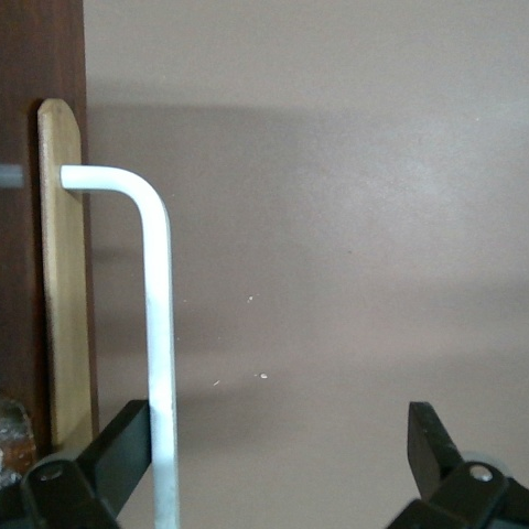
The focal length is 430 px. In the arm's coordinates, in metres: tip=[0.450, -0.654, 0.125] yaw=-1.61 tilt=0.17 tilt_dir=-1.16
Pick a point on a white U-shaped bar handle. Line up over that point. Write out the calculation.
White U-shaped bar handle: pixel (77, 176)
Going straight down, the gripper lands at: (265, 356)
Offset right in the image ≈ -0.066 m
Offset up in the image ≈ 0.093 m
Image right, in the arm's axes = (cos(yaw), sin(yaw)) = (cos(-1.61), sin(-1.61)) = (-0.039, -0.999)
Image up, in the arm's axes = (-sin(yaw), cos(yaw)) = (0.999, -0.039)
Move = offset right × image right + offset up × image up = -0.066 × (-0.039, -0.999) + 0.093 × (0.999, -0.039) = (0.095, 0.062) m
Goal = tip + move = (0.450, -0.654) + (0.095, 0.062) = (0.545, -0.592) m
Length of the move = √(0.095² + 0.062²) = 0.113 m
Lined up before moving (within 0.02 m)? 0.113 ≥ 0.02, so no
